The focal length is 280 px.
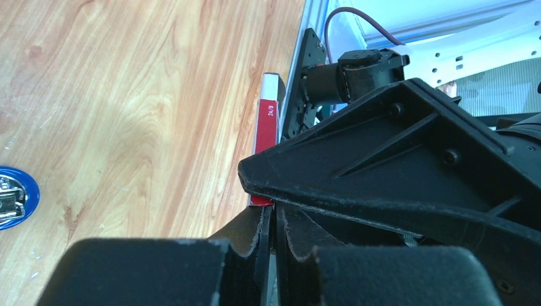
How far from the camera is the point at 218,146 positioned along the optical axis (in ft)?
0.989

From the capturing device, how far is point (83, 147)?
0.195 metres

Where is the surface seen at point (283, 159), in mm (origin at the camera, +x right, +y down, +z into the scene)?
(3, 1, 112)

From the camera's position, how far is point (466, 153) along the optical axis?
101 millimetres

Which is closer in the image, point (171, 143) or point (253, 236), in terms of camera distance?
point (253, 236)

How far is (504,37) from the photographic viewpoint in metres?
0.329

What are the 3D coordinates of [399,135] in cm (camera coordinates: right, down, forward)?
(5.0, -0.8, 11.0)

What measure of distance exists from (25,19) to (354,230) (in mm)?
233

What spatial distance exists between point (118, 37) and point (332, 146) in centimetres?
19.8

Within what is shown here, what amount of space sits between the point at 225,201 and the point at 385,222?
0.762 ft

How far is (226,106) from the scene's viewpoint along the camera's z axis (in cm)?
31.3

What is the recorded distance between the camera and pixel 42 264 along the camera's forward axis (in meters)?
0.175

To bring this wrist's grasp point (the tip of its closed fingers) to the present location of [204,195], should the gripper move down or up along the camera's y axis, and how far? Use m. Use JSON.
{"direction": "down", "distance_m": 0.024}

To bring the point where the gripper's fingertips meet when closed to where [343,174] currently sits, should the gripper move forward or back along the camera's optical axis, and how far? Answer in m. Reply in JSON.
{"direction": "back", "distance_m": 0.043}

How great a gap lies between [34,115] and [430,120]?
22.3cm

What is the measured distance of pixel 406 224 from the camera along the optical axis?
98 mm

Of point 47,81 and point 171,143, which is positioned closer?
point 47,81

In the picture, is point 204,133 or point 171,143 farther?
point 204,133

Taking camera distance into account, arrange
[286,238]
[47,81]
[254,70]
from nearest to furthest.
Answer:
[286,238]
[47,81]
[254,70]

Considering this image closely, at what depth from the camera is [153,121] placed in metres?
0.238

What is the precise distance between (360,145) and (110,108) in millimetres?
189

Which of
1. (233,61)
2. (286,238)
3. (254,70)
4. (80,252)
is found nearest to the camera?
(80,252)

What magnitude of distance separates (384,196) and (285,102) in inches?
12.77

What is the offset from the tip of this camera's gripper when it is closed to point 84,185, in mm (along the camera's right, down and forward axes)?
(-135, 4, 45)

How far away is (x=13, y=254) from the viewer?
16.4 centimetres

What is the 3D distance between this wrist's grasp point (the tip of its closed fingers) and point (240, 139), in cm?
18.9

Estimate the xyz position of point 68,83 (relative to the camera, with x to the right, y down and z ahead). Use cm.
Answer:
(-14.2, -4.9, 18.7)
